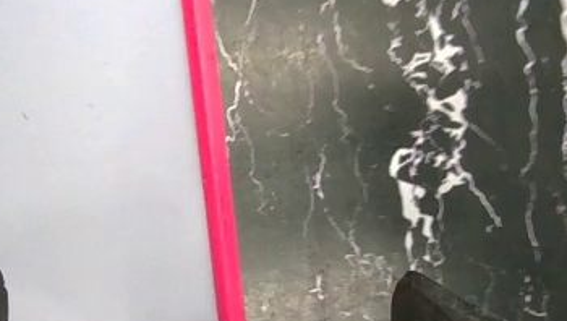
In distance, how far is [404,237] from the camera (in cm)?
47.1

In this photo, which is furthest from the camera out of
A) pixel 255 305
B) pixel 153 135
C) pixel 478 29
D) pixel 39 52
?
pixel 478 29

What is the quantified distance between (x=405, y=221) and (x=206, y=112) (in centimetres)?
31.2

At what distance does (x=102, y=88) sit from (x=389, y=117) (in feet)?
0.951

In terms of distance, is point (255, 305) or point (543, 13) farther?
point (543, 13)

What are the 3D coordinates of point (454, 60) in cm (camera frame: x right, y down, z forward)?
(11.1, -6.5, 48.1)

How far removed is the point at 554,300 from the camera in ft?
1.659

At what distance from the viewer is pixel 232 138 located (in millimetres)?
436

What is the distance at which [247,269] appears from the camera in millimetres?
439

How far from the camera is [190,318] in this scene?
192 millimetres

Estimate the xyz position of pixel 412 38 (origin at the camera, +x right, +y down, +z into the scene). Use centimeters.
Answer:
(8.2, -7.9, 47.2)

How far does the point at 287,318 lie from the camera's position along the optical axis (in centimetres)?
44.8

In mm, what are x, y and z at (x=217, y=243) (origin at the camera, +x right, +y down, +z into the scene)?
(-18, 22, 184)

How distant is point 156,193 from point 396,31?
30.8 centimetres

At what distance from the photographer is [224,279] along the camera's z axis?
0.605ft

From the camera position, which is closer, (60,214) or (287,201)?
(60,214)

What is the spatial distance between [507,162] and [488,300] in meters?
0.095

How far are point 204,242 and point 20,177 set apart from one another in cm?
8.7

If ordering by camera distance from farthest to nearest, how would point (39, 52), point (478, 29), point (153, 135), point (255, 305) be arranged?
point (478, 29) > point (255, 305) > point (39, 52) > point (153, 135)

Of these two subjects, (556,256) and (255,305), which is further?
(556,256)

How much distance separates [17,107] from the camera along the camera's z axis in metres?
0.233

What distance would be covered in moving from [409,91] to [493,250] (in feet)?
0.406

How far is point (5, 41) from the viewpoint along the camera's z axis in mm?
234
